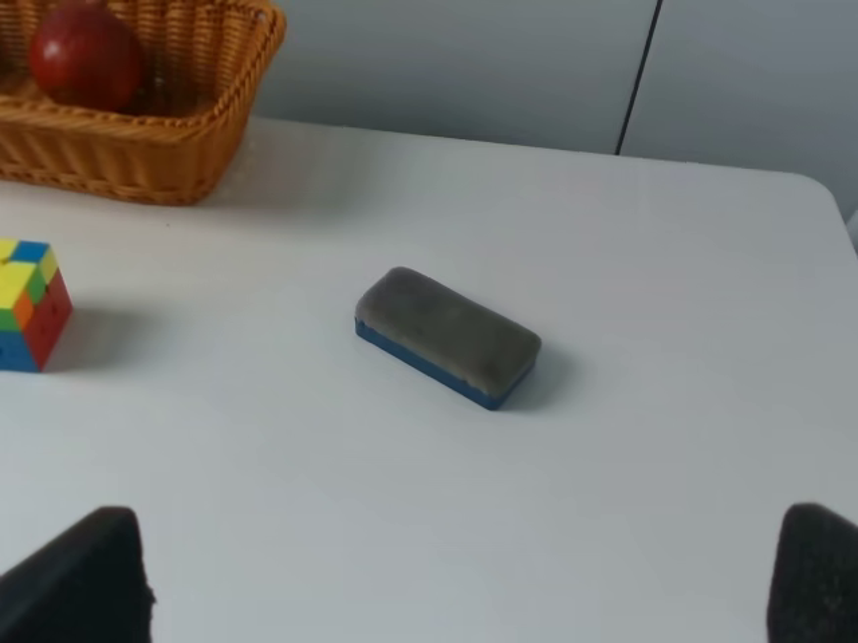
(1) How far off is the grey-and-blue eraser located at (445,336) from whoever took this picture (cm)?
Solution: 48.3 cm
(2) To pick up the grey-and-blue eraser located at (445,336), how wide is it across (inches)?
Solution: 2.1 in
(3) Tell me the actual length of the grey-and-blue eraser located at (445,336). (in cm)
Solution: 11.1 cm
